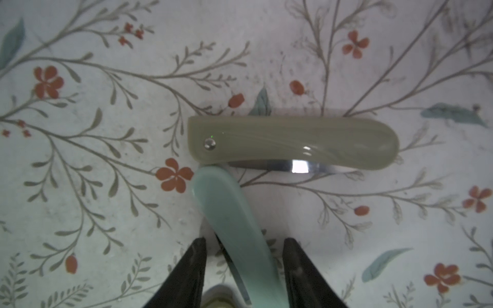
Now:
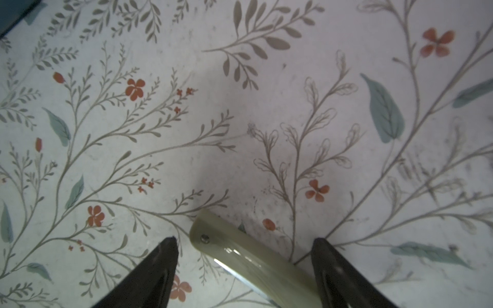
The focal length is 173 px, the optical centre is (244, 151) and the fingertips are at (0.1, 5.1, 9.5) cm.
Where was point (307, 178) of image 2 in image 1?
[346, 28]
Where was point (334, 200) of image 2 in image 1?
[373, 57]
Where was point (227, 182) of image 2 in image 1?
[249, 32]
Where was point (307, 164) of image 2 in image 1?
[349, 10]
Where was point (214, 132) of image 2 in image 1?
out of view
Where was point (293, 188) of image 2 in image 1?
[329, 41]
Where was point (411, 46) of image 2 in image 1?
out of view
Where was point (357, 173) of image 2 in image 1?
[400, 24]
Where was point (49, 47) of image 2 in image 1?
out of view
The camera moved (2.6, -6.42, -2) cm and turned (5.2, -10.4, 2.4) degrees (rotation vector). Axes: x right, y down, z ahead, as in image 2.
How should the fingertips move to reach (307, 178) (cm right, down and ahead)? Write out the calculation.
Same point in image 1: (346, 28)
Lens distortion: small
With the camera's turn undone = (346, 28) rotated by (-5.2, 10.4, -2.4) degrees = (380, 31)
Parallax in y = 31 - 178 = -147 px
Pixels from centre = 31 - 151 = -120 px
Depth = (focal length · move down - pixels from centre · move ahead) / parallax = (173 · (-6.42) - (-120) · (-2)) / (-147) = (-1110.66 - 240) / (-147) = -1350.66 / (-147) = 9.2 cm
Right of the camera = (x - centre x) · depth / focal length = (307 - 244) · 9.2 / 173 = 3.4 cm
Down from the camera = (y - centre y) · depth / focal length = (178 - 151) · 9.2 / 173 = 1.4 cm
From the fingertips = (right, down, depth) - fingertips = (3.4, 1.4, 9.2) - (0.1, 5.1, 9.5) = (3.3, -3.7, -0.3) cm
Between the fingers? no
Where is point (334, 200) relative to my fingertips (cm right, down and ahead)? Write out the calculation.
Same point in image 1: (373, 57)
Lens distortion: small
With the camera's turn undone = (373, 57) rotated by (-5.2, 10.4, -2.4) degrees = (417, 56)
Parallax in y = 56 - 200 = -144 px
Pixels from centre = 56 - 151 = -95 px
Depth = (focal length · move down - pixels from centre · move ahead) / parallax = (173 · (-6.42) - (-95) · (-2)) / (-144) = (-1110.66 - 190) / (-144) = -1300.66 / (-144) = 9.0 cm
Right of the camera ≈ 4.7 cm
Down from the camera ≈ 2.4 cm
From the fingertips = (right, down, depth) - fingertips = (4.7, 2.4, 9.0) - (0.1, 5.1, 9.5) = (4.6, -2.7, -0.5) cm
Between the fingers? no
